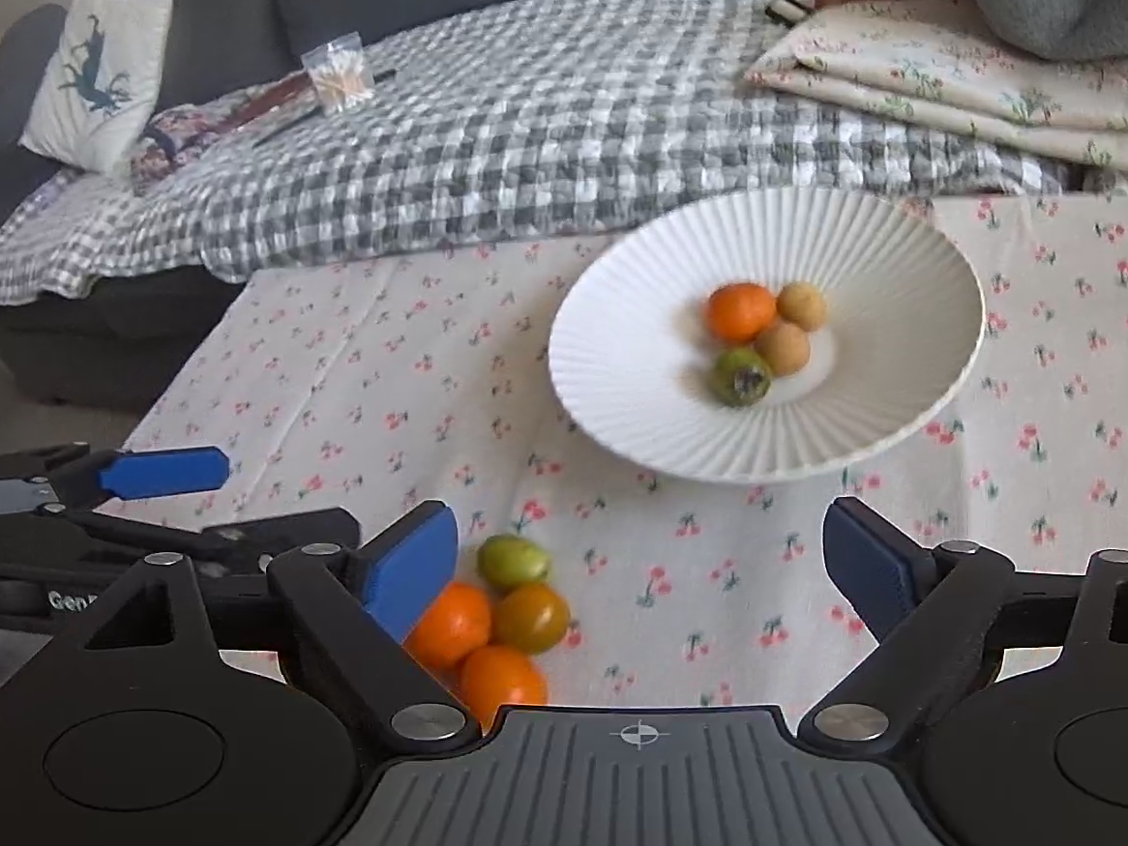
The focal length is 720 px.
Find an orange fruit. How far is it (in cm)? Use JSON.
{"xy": [739, 312], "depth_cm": 37.2}
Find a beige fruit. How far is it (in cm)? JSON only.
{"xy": [798, 304], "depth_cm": 37.4}
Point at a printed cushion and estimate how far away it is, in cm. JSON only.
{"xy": [95, 103], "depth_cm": 110.2}
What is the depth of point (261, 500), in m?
0.40
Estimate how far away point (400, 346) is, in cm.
48.3
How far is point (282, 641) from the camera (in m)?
0.08
